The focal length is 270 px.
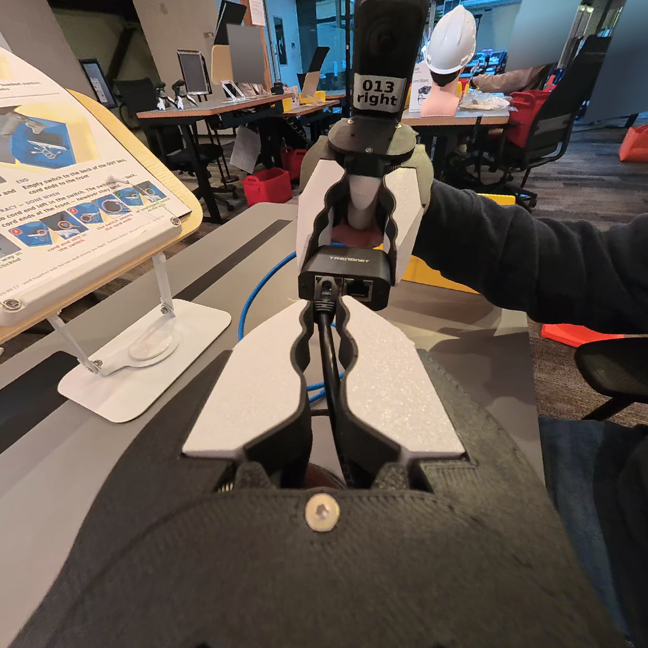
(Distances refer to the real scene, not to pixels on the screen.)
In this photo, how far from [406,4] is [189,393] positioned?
23.8 centimetres

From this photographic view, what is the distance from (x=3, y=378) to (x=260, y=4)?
496.5 centimetres

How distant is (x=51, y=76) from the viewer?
485.7 cm

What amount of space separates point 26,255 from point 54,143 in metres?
0.160

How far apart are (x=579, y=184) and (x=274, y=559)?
154.32 inches

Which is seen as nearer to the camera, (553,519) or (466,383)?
(553,519)

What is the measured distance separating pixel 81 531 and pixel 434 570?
0.205 ft

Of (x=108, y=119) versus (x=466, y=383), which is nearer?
(x=466, y=383)

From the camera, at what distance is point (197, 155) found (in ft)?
7.336

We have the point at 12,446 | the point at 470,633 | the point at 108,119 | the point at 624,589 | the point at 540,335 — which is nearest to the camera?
the point at 470,633

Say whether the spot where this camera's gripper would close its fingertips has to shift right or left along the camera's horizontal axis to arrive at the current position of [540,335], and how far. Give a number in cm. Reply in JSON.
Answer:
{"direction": "right", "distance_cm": 104.8}

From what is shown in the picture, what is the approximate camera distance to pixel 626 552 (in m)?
0.224

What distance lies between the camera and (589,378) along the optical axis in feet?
0.937

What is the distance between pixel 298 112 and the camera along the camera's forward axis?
8.933ft

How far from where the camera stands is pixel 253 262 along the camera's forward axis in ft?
2.044

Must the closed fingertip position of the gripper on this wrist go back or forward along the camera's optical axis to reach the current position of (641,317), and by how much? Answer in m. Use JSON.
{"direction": "forward", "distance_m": 0.151}

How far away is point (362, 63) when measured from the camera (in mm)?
193

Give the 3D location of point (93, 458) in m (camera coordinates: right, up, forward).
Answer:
(-0.269, -0.157, 0.317)

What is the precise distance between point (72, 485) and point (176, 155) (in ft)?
9.683

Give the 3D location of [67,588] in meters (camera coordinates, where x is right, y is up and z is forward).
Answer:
(-0.041, -0.043, 0.044)

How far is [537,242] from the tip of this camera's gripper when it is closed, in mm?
304

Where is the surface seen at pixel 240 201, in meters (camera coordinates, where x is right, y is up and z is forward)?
(-0.947, 1.386, 3.071)

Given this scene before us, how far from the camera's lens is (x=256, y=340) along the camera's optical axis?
9.8 centimetres

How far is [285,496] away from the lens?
0.168ft

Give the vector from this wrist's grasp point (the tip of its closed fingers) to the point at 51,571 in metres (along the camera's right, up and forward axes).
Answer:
(-0.245, -0.232, 0.101)

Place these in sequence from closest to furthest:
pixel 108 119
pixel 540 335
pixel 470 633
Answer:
pixel 470 633, pixel 108 119, pixel 540 335
